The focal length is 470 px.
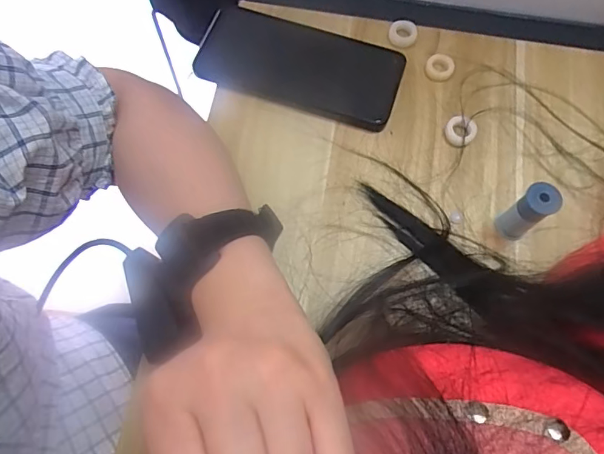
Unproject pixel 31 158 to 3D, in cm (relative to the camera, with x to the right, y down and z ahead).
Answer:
(-13.5, -3.4, 23.6)

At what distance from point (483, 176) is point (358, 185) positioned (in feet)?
0.31

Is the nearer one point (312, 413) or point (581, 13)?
point (312, 413)

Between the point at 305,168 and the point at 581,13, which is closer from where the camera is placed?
the point at 305,168

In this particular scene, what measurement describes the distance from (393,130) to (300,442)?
266mm

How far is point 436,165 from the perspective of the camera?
359 millimetres

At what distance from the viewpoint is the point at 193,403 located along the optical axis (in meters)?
0.16

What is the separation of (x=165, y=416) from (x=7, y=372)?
0.18m

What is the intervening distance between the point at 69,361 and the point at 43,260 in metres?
0.15

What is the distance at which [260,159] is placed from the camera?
0.36 metres

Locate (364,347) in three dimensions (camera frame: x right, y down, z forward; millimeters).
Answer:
(35, 68, 268)

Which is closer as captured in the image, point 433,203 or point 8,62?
point 8,62

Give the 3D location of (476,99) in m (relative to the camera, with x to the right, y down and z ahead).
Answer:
(0.139, -0.101, 0.377)

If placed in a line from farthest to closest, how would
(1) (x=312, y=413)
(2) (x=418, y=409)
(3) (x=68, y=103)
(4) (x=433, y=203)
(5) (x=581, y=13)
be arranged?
(5) (x=581, y=13), (4) (x=433, y=203), (3) (x=68, y=103), (2) (x=418, y=409), (1) (x=312, y=413)

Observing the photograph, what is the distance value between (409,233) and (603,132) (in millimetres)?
182

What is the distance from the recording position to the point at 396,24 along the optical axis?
1.314 ft

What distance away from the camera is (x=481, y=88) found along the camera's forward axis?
1.255 ft

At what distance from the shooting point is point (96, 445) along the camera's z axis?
0.43 meters

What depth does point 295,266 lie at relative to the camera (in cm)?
32.9

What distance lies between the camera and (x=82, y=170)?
0.29 metres

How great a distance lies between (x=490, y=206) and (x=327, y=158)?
0.408 ft

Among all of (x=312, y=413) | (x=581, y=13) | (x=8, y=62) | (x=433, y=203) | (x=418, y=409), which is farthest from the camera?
(x=581, y=13)

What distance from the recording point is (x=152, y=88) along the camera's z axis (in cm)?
34.4
